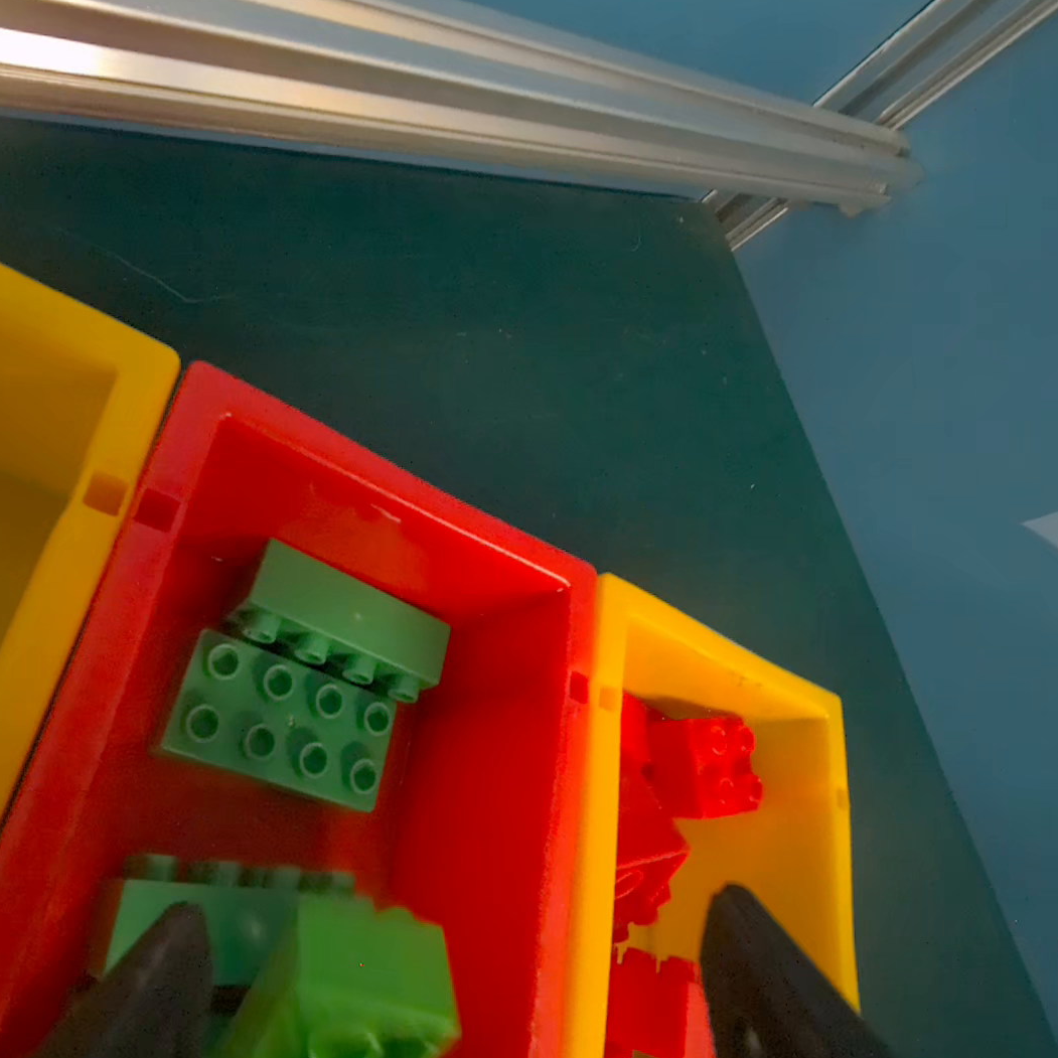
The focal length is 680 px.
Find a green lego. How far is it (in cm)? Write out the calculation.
Position in the image: (310, 613)
Endpoints: (253, 585), (439, 675)
Span in pixels = √((439 − 253)² + (675 − 585)²) = 207 px
True span ≈ 6.2 cm
Depth = focal length × true span / span in pixels = 680 × 6.2 / 207 = 20.4 cm
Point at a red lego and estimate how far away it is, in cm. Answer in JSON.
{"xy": [706, 781], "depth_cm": 23.1}
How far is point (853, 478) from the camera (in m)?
0.49
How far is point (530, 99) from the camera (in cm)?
25.2
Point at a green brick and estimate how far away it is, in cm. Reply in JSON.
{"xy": [250, 898], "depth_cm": 16.0}
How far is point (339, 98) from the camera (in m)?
0.21
